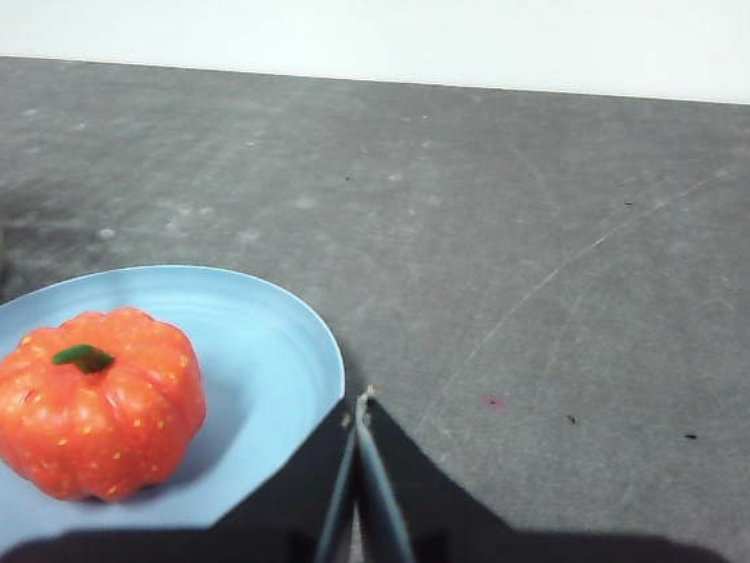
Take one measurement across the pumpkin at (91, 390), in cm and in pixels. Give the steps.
Real span ≈ 7.7 cm
Endpoints: (68, 321), (127, 497)
Span in pixels = sqrt((127 - 68)^2 + (497 - 321)^2) = 186 px
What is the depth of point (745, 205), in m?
0.462
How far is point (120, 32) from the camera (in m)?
0.790
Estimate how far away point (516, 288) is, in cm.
37.4
